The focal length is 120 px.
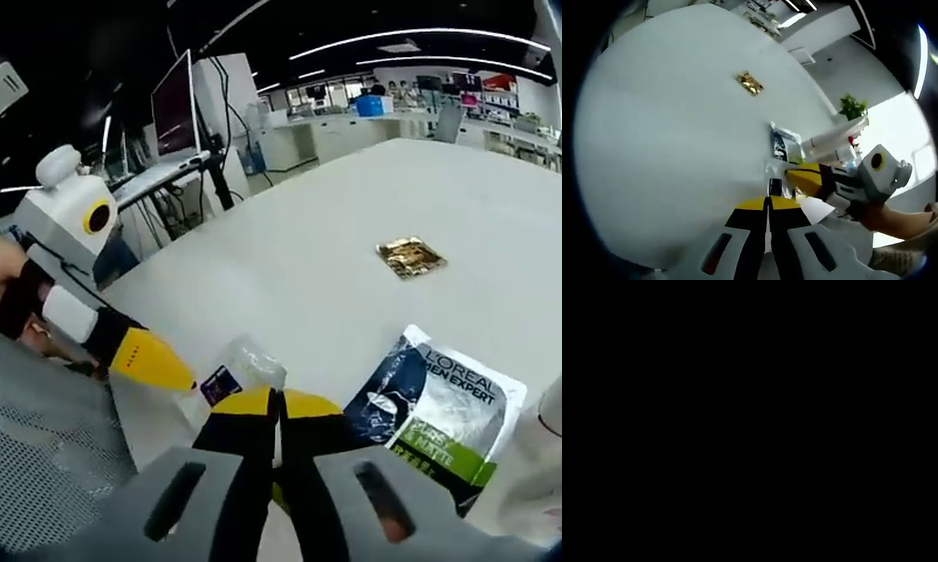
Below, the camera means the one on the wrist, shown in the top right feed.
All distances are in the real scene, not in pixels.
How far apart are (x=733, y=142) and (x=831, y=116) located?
1019 millimetres

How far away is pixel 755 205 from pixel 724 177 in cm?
6.7

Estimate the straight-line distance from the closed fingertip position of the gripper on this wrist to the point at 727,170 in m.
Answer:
0.053

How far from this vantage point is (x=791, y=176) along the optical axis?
15.0cm

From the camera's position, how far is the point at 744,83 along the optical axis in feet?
0.789

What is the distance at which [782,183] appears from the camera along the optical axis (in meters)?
0.148

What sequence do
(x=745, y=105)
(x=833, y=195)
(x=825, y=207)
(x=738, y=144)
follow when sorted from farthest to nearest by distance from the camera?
1. (x=825, y=207)
2. (x=745, y=105)
3. (x=738, y=144)
4. (x=833, y=195)

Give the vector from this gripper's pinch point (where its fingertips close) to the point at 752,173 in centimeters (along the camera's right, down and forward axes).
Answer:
(-1.2, -0.6, 5.2)

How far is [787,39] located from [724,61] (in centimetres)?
250.2

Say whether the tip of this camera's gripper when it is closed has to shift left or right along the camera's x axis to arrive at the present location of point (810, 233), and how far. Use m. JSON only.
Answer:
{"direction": "right", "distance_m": 0.029}

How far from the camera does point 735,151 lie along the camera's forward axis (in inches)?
6.69

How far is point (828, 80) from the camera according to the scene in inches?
89.66

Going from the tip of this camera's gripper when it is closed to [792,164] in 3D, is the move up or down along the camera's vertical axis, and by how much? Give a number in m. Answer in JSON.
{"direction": "up", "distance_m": 0.021}

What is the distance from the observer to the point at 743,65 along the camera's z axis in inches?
10.51

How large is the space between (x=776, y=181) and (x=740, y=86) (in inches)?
7.74

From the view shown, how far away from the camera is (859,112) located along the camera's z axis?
2.610ft

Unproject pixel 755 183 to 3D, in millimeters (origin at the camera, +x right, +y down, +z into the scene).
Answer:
(-11, 59, 173)

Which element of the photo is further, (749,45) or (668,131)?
(749,45)

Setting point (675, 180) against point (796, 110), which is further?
point (796, 110)

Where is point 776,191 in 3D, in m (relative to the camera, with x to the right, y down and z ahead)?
(0.015, 0.051, 0.125)

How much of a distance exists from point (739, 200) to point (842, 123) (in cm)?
103.1

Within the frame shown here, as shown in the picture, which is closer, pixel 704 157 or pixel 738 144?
pixel 704 157

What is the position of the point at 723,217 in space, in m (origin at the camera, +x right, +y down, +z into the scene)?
(-0.047, 0.087, 0.121)

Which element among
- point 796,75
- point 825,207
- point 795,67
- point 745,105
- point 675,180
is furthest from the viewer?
point 795,67

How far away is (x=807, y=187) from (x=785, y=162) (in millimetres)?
44

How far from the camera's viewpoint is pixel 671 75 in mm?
128

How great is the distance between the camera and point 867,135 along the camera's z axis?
1673mm
